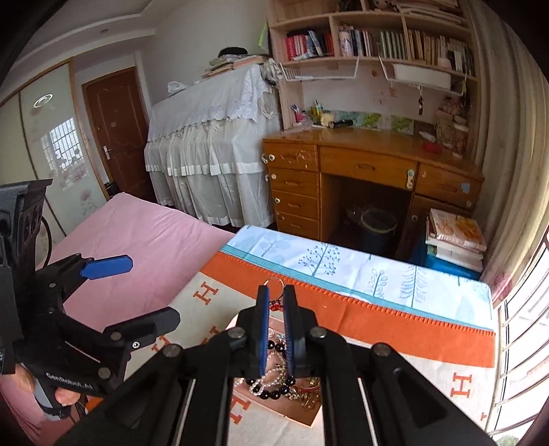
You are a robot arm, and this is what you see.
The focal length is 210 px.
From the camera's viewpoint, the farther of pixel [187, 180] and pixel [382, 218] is pixel [187, 180].
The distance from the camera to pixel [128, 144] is 232 cm.
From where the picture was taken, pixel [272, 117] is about 120 cm away.
